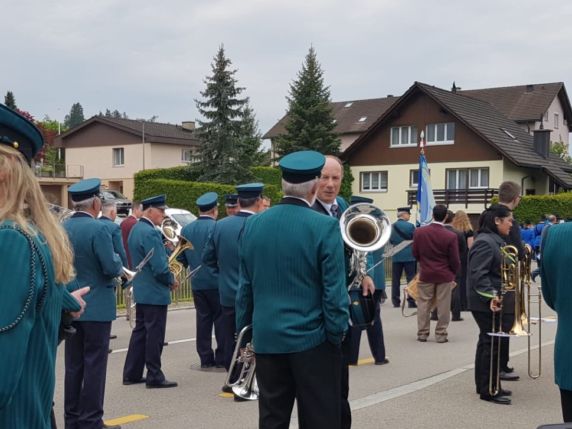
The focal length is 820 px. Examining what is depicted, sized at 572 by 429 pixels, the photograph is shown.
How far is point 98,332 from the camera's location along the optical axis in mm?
7076

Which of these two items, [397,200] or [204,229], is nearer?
[204,229]

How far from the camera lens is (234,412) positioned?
7831 mm

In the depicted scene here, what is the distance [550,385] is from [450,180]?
136 ft

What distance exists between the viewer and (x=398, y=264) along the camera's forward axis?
17.2m

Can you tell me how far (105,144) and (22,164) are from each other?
2577 inches

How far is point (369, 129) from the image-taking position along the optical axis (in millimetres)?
52329

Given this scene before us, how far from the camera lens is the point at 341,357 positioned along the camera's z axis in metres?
5.46

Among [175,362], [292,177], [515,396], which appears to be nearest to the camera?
[292,177]

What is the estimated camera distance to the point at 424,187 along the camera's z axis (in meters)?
16.1

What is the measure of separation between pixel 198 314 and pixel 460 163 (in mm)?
40941

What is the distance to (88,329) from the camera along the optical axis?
7059mm

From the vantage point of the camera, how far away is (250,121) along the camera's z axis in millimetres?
51595

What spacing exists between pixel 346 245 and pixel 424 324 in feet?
22.8

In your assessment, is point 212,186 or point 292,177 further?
point 212,186

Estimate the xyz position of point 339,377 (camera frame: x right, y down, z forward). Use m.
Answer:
(0.34, 1.04, 5.26)

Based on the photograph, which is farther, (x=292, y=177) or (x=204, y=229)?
(x=204, y=229)

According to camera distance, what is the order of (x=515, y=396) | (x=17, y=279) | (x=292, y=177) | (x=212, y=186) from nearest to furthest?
1. (x=17, y=279)
2. (x=292, y=177)
3. (x=515, y=396)
4. (x=212, y=186)

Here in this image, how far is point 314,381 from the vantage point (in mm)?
5098

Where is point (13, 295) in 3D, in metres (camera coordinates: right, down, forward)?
(-0.74, 0.22, 2.13)

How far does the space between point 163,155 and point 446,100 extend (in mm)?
25880

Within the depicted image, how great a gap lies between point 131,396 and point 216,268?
2.12 meters

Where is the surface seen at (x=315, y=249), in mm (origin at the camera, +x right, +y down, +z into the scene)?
(177, 219, 5139)
